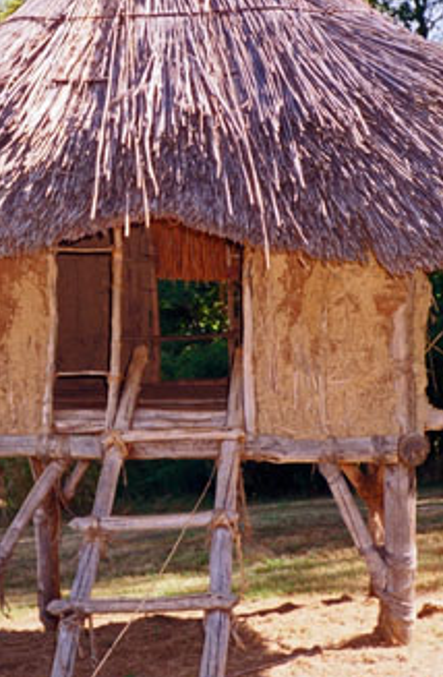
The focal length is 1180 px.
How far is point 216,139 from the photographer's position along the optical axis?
7.74 meters

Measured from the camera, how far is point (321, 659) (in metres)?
8.24

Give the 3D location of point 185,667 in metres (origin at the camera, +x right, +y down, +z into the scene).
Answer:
(-0.25, 2.28, 8.21)

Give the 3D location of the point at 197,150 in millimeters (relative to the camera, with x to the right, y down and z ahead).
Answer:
(-157, -1247, 7754)

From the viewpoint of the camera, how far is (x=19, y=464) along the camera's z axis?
59.8 ft

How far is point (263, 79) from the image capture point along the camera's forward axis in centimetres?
823

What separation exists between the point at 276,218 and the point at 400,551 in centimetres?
265

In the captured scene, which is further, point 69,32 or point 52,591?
point 52,591

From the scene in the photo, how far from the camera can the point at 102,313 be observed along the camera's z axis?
10.6 meters

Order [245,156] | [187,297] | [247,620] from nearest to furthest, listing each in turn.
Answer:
[245,156], [247,620], [187,297]

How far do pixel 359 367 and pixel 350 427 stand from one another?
1.41 ft

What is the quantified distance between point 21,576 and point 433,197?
25.3 feet

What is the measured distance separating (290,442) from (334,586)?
312 cm

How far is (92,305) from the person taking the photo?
10.6 metres

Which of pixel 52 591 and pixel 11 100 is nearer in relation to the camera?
pixel 11 100

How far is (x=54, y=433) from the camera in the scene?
849 cm

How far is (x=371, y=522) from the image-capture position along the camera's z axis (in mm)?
10532

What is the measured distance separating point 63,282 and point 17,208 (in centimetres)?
274

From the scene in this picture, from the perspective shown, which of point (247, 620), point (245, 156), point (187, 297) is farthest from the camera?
point (187, 297)

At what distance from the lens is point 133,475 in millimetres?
18823

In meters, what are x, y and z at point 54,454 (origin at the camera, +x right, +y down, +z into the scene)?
(-1.20, 0.84, 8.47)

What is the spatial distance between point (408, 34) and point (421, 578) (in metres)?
4.72

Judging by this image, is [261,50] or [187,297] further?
[187,297]
